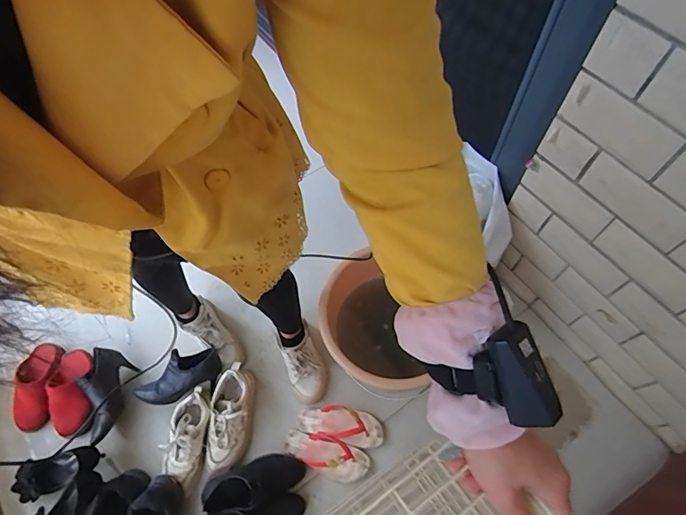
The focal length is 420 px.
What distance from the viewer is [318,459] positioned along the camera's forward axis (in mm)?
1095

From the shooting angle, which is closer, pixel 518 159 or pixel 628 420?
pixel 518 159

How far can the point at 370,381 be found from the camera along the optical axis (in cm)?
90.0

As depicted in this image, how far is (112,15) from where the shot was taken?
163 millimetres

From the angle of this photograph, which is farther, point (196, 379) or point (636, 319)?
point (196, 379)

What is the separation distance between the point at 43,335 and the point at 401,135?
4.532 feet

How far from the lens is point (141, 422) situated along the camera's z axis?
1.17 m

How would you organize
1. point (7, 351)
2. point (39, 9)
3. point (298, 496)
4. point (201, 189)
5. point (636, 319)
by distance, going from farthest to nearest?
point (7, 351) → point (298, 496) → point (636, 319) → point (201, 189) → point (39, 9)

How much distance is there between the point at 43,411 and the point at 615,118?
1537 mm

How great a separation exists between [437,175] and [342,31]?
114 millimetres

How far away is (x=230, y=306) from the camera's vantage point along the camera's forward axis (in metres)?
1.34

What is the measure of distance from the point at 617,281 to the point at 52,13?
43.24 inches

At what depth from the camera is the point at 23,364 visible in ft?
3.97

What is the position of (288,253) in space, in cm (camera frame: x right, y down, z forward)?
(-9.4, -0.7, 72.2)

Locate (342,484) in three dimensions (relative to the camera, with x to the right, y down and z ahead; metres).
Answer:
(-0.002, 0.583, 1.088)

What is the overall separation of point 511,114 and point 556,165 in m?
0.15

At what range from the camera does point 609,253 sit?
36.86 inches

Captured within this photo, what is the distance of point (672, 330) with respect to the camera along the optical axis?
905 millimetres

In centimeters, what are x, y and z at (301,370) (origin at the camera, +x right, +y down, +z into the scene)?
(-11.5, 31.4, 117.7)

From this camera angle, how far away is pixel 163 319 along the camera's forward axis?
133.3 cm

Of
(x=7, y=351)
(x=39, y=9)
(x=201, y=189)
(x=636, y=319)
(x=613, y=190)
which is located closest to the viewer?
(x=39, y=9)

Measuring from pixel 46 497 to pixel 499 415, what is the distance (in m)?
1.28

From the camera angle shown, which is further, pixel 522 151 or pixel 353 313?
pixel 353 313
